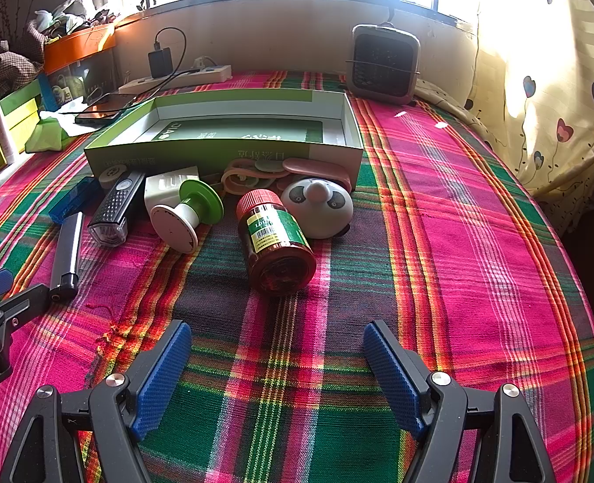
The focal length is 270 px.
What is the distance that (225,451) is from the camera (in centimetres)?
8.0

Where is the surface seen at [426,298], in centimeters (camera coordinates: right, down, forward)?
(7.3, 3.1, 13.6)

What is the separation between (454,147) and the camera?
11.65 inches

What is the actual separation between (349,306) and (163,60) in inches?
23.79

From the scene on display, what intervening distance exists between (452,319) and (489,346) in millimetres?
30

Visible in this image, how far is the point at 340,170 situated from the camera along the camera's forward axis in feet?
0.600

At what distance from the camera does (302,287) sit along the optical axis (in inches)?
5.14

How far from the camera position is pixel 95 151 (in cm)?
18.2

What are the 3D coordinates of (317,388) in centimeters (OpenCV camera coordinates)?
(1.0, 6.2, 10.3)

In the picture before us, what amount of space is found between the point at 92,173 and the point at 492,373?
369mm

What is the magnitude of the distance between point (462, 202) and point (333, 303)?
0.527 ft

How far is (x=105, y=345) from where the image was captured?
0.343 ft

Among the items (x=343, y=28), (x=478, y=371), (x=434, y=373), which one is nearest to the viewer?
(x=434, y=373)

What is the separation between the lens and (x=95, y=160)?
0.617 feet

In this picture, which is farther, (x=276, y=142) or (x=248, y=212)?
(x=276, y=142)

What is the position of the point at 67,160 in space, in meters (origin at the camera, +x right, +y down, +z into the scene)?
(-0.302, -0.114, 0.250)

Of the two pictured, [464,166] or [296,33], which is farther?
[296,33]

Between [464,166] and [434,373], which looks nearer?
[434,373]

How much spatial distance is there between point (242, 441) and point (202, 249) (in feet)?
0.356

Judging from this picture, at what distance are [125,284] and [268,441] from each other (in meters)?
0.114

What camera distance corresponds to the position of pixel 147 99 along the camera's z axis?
0.409 meters

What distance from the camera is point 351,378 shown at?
106mm

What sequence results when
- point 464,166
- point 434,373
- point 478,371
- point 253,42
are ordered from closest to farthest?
point 434,373, point 478,371, point 464,166, point 253,42
